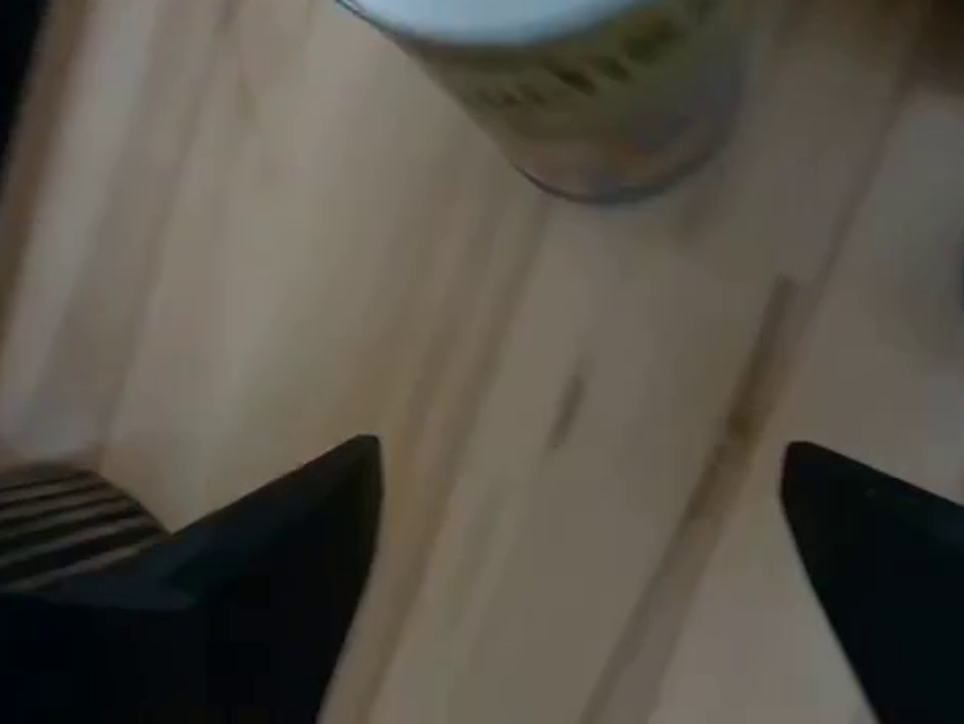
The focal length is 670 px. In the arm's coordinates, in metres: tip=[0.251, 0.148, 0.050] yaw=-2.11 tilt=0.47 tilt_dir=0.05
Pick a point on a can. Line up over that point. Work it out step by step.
Can: pixel (599, 89)
Going straight down, the gripper lands at: (641, 446)
Offset right in the picture: about 0.004 m
Offset up in the picture: about 0.055 m
Picture right, in the arm's axes = (cos(yaw), sin(yaw)) = (cos(-2.11), sin(-2.11)) = (-0.513, -0.858)
Picture up, in the arm's axes = (-sin(yaw), cos(yaw)) = (0.858, -0.513)
Move = offset right * picture right + offset up * picture up = 0.004 * (-0.513, -0.858) + 0.055 * (0.858, -0.513) = (0.045, -0.032) m
Goal = tip + move = (0.251, 0.148) + (0.045, -0.032) = (0.296, 0.116) m
Length of the move = sqrt(0.045^2 + (-0.032)^2) = 0.055 m
Already lined up (within 0.02 m)? 0.055 >= 0.02, so no
